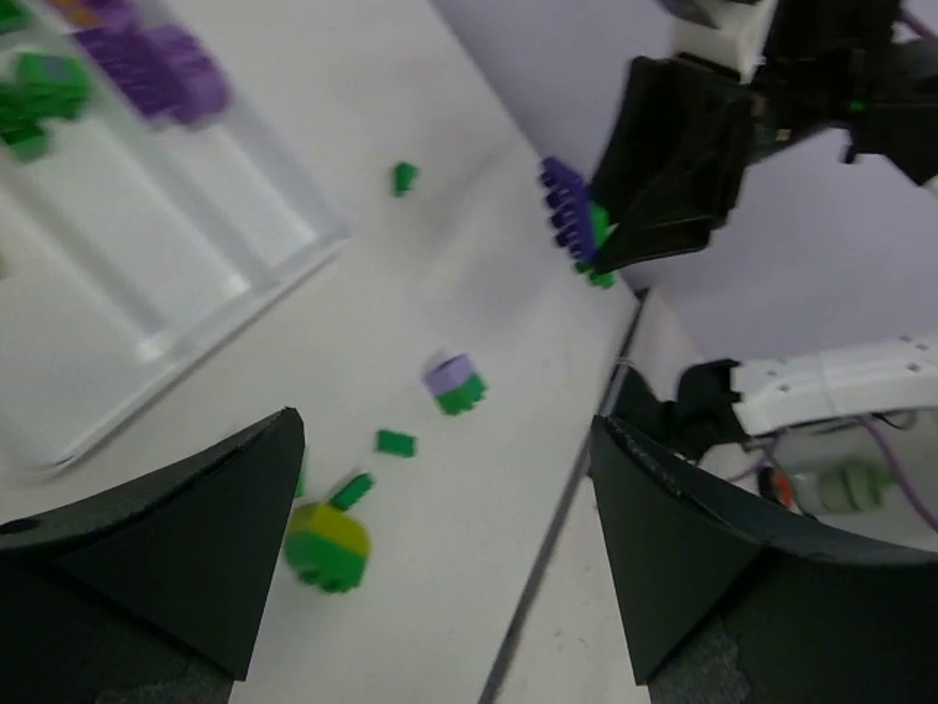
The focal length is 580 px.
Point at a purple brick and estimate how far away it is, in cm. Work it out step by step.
Position in the image: (455, 373)
Edge pixels: (428, 389), (471, 363)
Apparent span = √((471 − 428)² + (389 − 363)²) = 50 px
Physical span ≈ 4.3 cm
Distance from the camera = focal length × physical span ÷ apparent span = 580 × 4.3 ÷ 50 = 49.9 cm
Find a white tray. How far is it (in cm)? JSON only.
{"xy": [148, 241], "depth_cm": 36.7}
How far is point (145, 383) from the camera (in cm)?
33.8
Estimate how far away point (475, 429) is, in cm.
52.6
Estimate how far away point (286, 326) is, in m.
0.423
